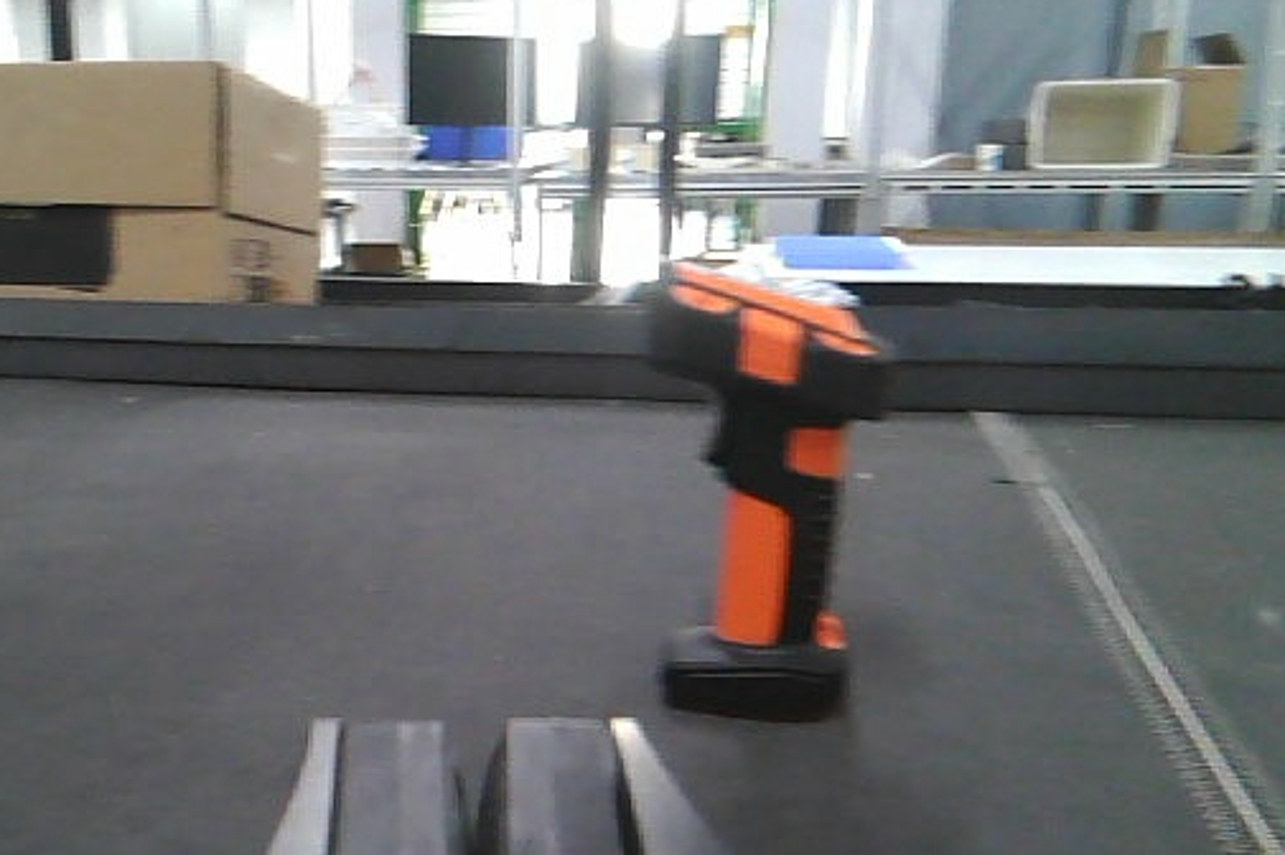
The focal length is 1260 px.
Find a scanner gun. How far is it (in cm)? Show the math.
Location: (767, 502)
Endpoints: (717, 713), (779, 279)
Apparent size = sqrt((779 - 717)^2 + (713 - 279)^2) = 438 px
Physical size ≈ 17.3 cm
Distance = focal length * physical size / apparent size = 1260 * 17.3 / 438 = 49.8 cm
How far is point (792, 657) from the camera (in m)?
0.49
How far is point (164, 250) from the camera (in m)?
1.16
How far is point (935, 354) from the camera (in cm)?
100.8
